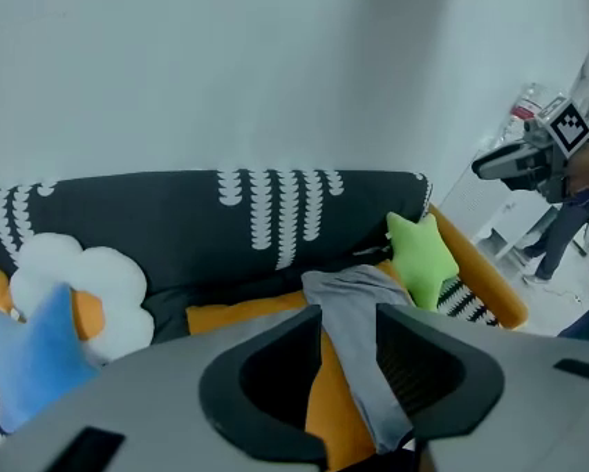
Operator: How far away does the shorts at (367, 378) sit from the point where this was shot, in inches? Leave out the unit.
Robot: 12.9
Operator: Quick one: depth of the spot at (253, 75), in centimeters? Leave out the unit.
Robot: 31.5
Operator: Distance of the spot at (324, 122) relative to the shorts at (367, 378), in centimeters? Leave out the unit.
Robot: 52.9
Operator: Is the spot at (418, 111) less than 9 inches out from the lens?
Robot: No
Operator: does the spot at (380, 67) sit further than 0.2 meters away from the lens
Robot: Yes
